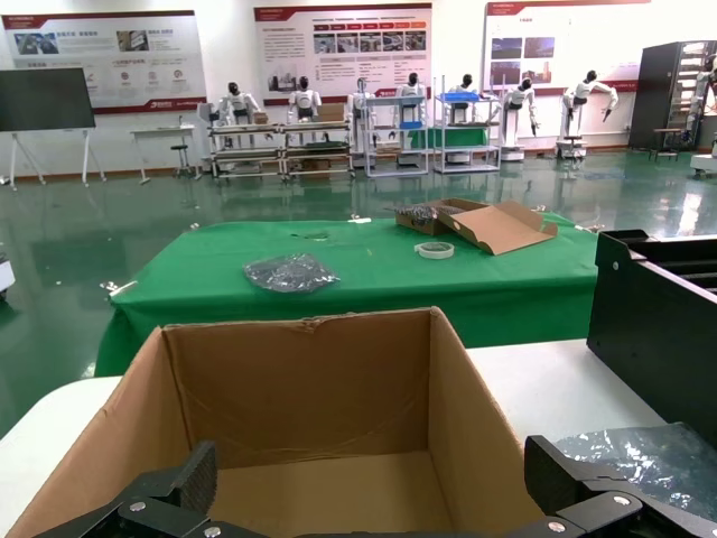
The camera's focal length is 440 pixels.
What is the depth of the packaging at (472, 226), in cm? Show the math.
Actual span ≈ 43.3 cm
Edge pixels: (399, 223), (556, 230)
Span in the image = √((556 − 399)² + (230 − 223)²) = 157 px
Distance from the camera = focal length × actual span ÷ span in the image = 440 × 43.3 ÷ 157 = 121.4 cm
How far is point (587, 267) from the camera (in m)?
0.953
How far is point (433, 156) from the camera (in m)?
6.591
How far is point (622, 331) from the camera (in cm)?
52.0
